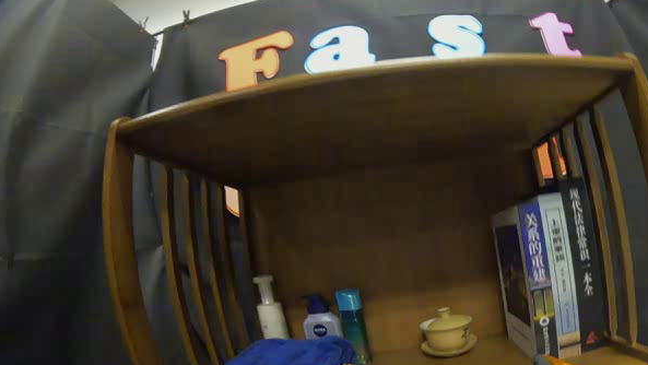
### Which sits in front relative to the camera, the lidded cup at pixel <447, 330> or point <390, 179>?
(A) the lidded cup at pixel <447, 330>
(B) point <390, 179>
A

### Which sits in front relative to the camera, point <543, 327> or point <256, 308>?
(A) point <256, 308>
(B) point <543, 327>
B

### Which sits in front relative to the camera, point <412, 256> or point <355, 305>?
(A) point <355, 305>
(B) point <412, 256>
A

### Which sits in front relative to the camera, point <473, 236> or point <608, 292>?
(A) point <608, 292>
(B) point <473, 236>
A

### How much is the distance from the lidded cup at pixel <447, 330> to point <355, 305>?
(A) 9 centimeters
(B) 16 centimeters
B

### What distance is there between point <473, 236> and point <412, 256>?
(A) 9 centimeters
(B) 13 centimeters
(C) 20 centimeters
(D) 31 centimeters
B

